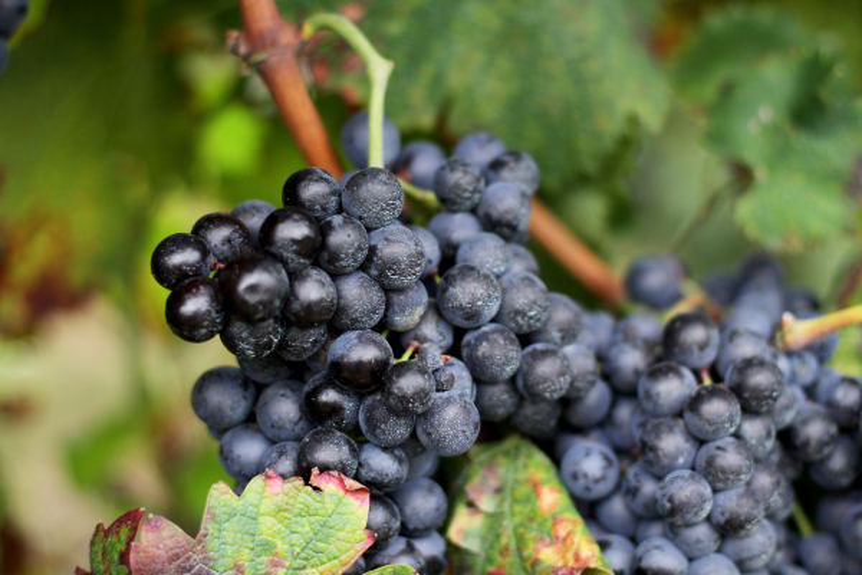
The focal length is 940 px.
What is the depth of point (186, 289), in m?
0.175
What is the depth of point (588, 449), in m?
0.223
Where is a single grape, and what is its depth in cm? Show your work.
Position in the image: (448, 424)
Endpoints: (433, 450), (466, 398)
Size in pixels = √((466 - 433)² + (450 - 398)²) = 62 px
True size ≈ 1.2 cm
Distance from the camera = focal length · true size / size in pixels = 940 · 1.2 / 62 = 18.2 cm
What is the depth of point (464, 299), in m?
0.199
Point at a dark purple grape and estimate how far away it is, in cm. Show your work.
Position in the image: (255, 286)
Endpoints: (227, 265), (280, 308)
Size in pixels = √((280 - 227)² + (308 - 265)²) = 68 px
True size ≈ 1.3 cm
Distance from the camera = focal length · true size / size in pixels = 940 · 1.3 / 68 = 18.0 cm
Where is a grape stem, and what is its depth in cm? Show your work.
Position in the image: (372, 71)
Endpoints: (336, 15), (382, 166)
Size in pixels = √((382 - 336)² + (166 - 15)²) = 158 px
True size ≈ 3.7 cm
Distance from the camera = focal length · true size / size in pixels = 940 · 3.7 / 158 = 22.0 cm
